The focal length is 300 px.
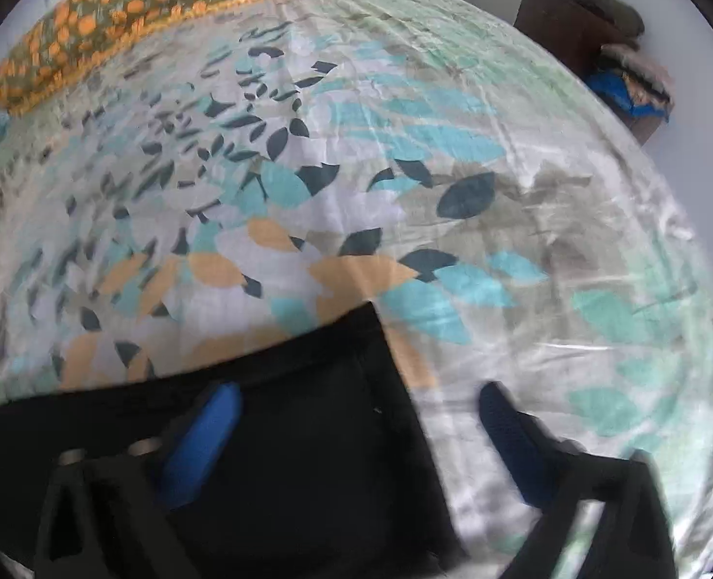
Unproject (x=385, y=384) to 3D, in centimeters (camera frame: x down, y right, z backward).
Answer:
(4.0, 1.2, -12.0)

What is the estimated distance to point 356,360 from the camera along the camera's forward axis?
0.12 metres

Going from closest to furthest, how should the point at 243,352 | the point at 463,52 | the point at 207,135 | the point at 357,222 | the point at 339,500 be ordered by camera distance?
the point at 339,500
the point at 243,352
the point at 357,222
the point at 207,135
the point at 463,52

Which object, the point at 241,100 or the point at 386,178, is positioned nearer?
the point at 386,178

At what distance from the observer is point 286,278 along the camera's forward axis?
0.14m

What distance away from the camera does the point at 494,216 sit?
151 millimetres

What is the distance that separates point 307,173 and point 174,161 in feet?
0.35

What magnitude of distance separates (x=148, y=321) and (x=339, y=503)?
0.13 m

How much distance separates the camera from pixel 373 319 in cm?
13.0

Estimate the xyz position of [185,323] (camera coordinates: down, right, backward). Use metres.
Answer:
(0.017, -0.085, -0.131)

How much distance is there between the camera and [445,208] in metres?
0.15

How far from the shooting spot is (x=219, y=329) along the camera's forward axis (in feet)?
0.43

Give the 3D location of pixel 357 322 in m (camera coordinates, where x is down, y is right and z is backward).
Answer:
(0.014, 0.000, -0.129)

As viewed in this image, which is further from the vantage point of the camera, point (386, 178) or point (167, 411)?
point (386, 178)

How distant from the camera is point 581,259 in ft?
0.47

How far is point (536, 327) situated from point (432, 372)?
6.0 centimetres

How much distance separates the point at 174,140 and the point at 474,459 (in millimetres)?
281

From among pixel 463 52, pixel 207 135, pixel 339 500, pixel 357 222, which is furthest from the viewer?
pixel 463 52

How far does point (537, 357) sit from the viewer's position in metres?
0.12

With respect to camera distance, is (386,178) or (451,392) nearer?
(451,392)

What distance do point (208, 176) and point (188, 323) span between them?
0.10m

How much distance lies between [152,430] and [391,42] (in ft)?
1.24

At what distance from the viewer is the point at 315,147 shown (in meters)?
0.17
